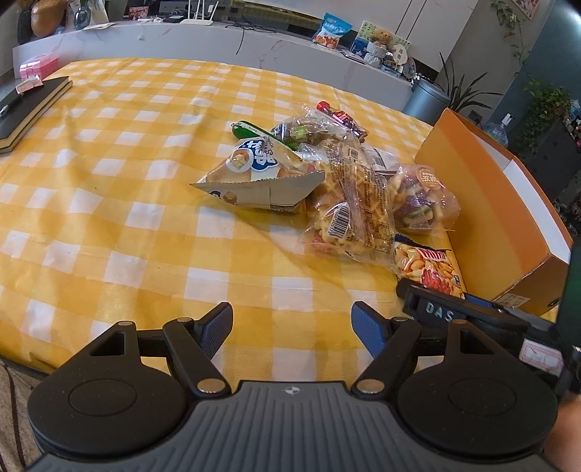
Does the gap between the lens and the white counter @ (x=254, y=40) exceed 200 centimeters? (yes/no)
no
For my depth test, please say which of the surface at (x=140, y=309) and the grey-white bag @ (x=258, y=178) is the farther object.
the grey-white bag @ (x=258, y=178)
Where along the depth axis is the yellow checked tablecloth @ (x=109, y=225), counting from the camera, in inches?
7.2 inches
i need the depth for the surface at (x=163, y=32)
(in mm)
1106 millimeters
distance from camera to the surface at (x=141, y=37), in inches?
43.1 inches
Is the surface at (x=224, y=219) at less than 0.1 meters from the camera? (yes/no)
no
